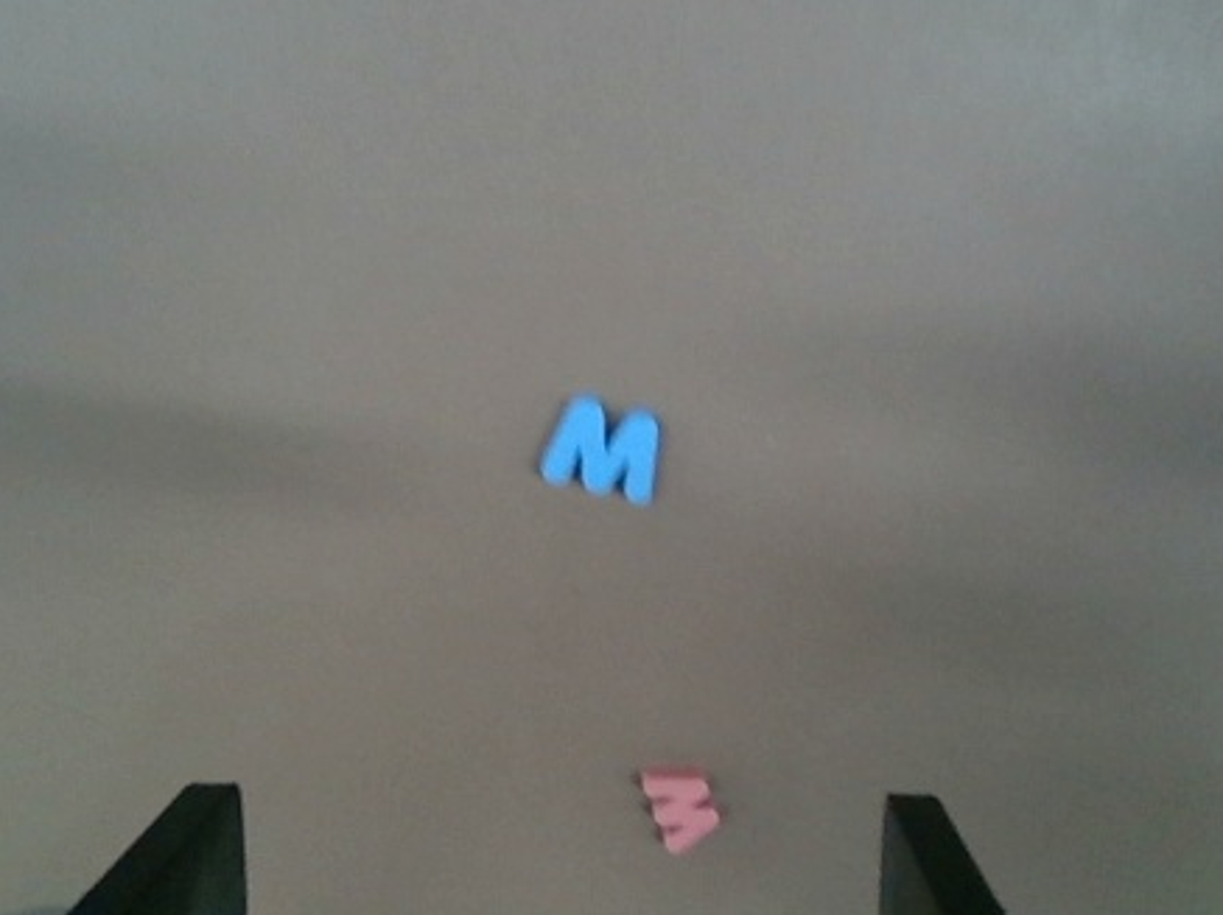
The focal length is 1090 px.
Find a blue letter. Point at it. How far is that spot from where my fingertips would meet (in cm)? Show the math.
Where the fingertips would meet: pixel (564, 844), depth ≈ 16.4 cm
Blue letter: pixel (619, 451), depth ≈ 37.3 cm
Forward = object depth - fingertip depth = 37.3 - 16.4 = 20.9 cm
Right of the fingertips ≈ 0.6 cm
Down from the fingertips ≈ -5.6 cm
Total distance = √(forward² + right² + down²) = √(20.9² + 0.6² + (-5.6)²) = 21.6 cm
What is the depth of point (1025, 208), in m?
0.361
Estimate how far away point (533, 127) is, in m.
0.344
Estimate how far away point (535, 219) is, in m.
0.353
